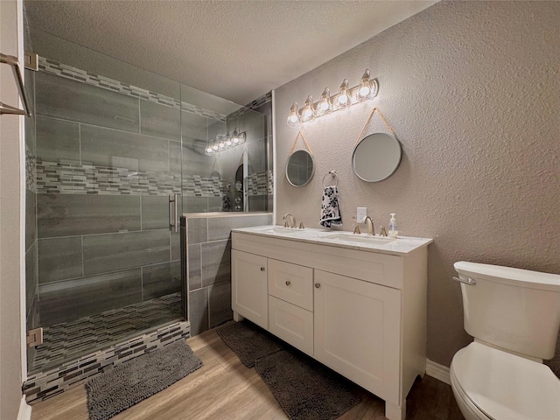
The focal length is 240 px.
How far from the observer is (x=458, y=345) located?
1428mm

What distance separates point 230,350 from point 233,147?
6.43 ft

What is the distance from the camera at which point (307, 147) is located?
7.41 ft

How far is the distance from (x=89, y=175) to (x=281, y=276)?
1993 mm

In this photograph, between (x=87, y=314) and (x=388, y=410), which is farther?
(x=87, y=314)

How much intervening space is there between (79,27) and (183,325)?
233 cm

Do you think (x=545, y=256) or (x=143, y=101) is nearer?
(x=545, y=256)

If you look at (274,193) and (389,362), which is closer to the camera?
(389,362)

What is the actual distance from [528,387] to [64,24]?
10.6 ft

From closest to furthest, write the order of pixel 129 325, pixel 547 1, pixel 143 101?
pixel 547 1 → pixel 129 325 → pixel 143 101

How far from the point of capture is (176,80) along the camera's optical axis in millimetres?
2414

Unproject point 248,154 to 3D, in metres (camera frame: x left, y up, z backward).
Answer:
(0.35, 0.63, -2.68)

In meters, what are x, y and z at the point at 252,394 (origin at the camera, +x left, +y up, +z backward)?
(0.16, -1.06, -1.37)

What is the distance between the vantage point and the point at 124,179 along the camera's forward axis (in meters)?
2.40

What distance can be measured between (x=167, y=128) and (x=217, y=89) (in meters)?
0.69

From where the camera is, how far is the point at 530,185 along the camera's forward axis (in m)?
1.20

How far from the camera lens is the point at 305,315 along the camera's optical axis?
5.13ft

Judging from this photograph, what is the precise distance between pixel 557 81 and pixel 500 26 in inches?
16.7

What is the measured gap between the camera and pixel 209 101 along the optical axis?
8.49 ft

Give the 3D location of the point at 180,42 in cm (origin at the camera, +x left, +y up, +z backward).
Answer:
(77, 130, -185)

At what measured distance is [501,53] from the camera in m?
1.28

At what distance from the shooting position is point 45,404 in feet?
4.27

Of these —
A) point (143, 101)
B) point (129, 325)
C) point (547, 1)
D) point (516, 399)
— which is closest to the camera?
point (516, 399)
